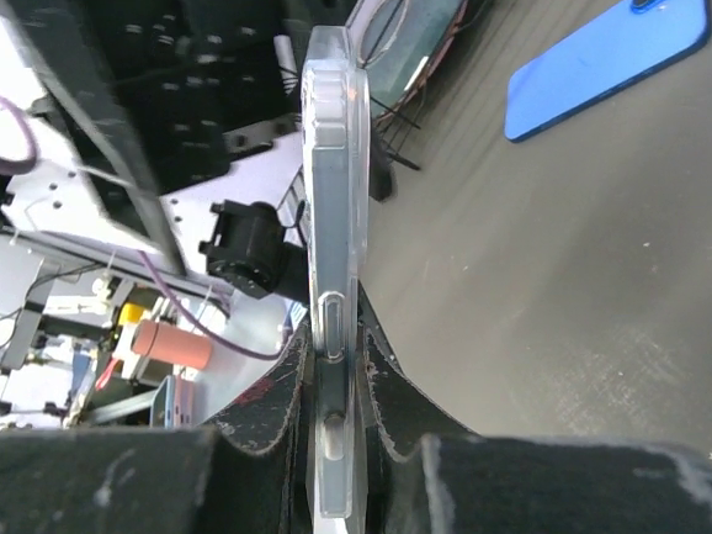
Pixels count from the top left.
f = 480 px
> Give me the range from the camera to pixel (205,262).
Approximately 500 millimetres.
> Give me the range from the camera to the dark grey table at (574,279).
Approximately 298 millimetres.
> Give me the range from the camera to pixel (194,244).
Approximately 491 millimetres.
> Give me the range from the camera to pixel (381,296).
Approximately 481 millimetres.
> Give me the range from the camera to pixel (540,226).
Approximately 337 millimetres.
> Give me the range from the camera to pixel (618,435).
Approximately 244 millimetres.
